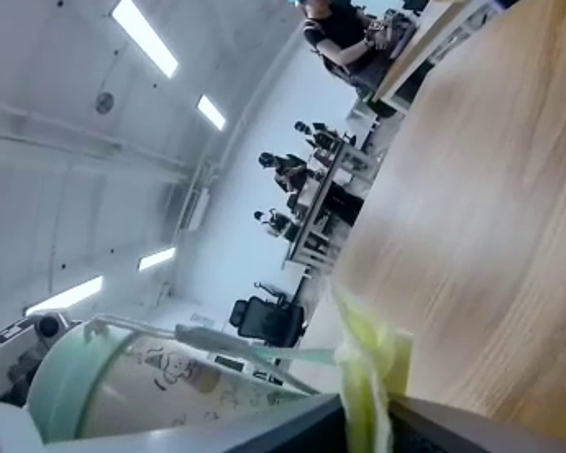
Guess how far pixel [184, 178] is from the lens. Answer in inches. Maybe 205.2 inches.
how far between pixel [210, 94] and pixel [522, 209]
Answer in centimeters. Just about 605.4 centimeters.
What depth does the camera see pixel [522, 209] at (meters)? The depth is 0.105 meters.
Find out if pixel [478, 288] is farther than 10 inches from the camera nope
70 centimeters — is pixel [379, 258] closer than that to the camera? yep
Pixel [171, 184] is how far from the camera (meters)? I'd estimate 4.972 meters.
